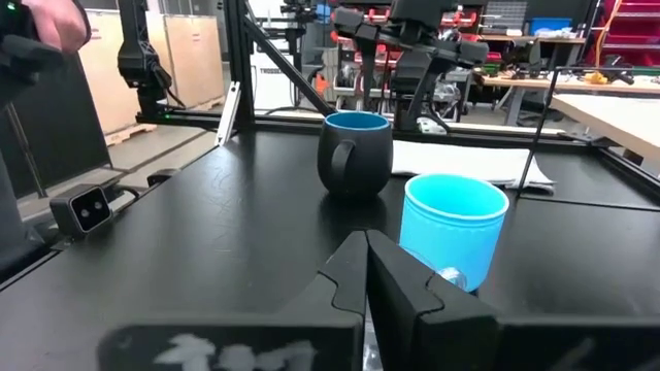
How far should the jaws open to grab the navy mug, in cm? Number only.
9.8
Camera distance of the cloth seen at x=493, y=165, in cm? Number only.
57.0
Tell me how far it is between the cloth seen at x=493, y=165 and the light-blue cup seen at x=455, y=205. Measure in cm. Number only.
29.2
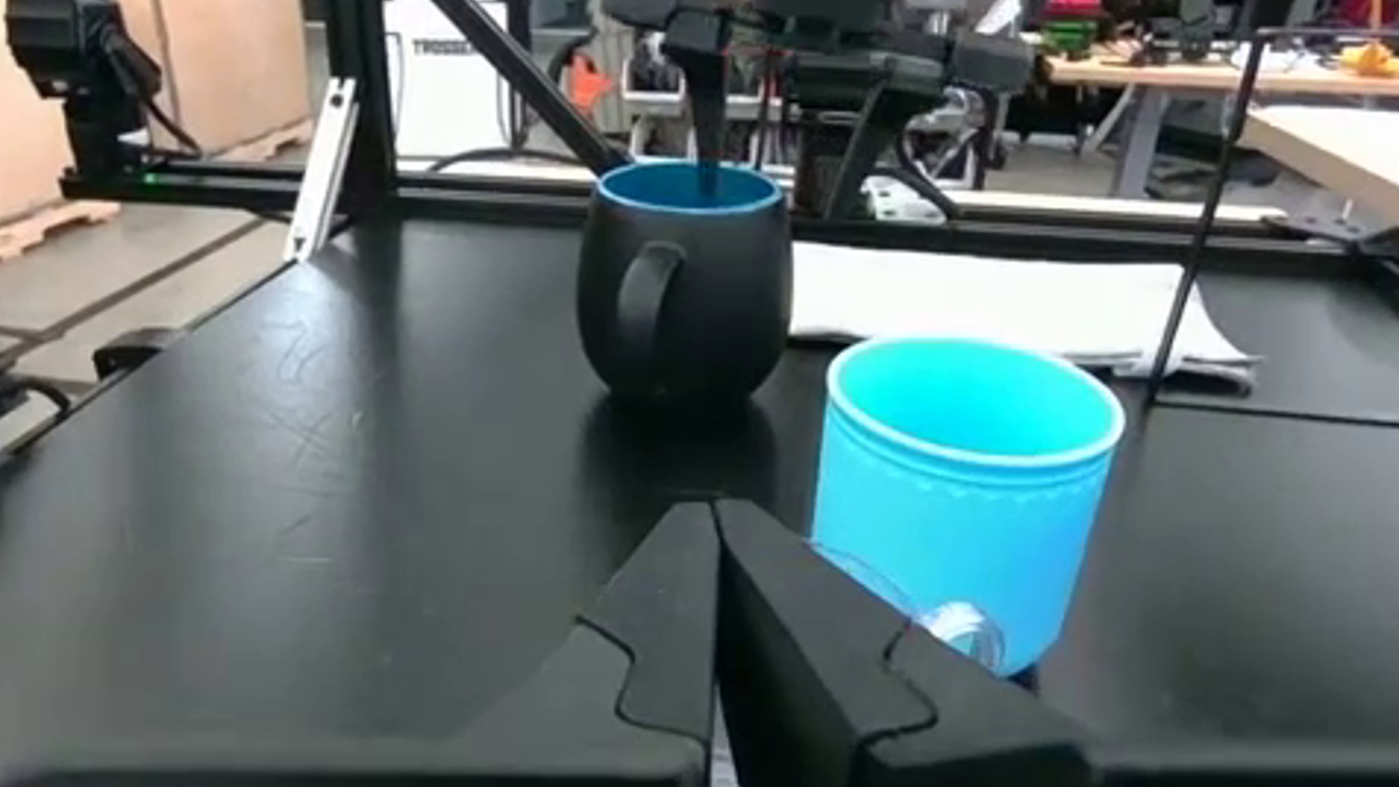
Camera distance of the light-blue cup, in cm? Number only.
31.1
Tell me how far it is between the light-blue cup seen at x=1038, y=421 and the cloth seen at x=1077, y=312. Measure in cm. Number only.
29.4
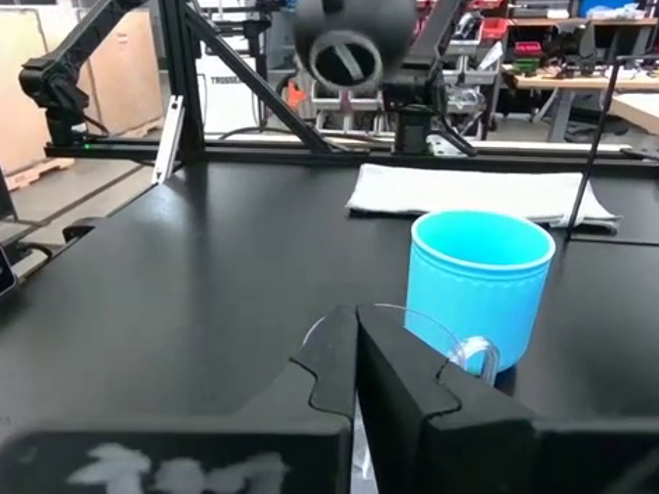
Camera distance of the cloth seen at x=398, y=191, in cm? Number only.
60.0
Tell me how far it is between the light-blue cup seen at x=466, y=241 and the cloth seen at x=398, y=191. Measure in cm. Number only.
28.1
